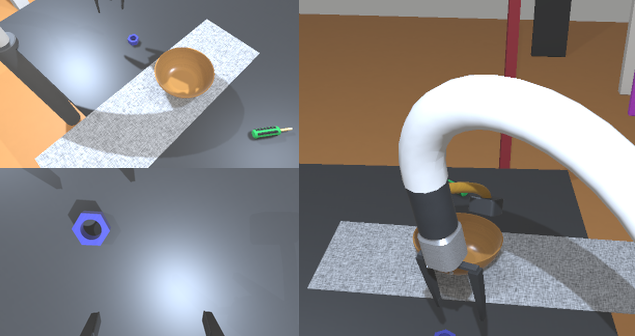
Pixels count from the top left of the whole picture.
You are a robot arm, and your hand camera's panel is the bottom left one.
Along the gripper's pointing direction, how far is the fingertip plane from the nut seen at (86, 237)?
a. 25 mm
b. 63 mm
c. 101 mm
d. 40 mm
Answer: c
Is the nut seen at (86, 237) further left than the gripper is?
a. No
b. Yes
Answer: b
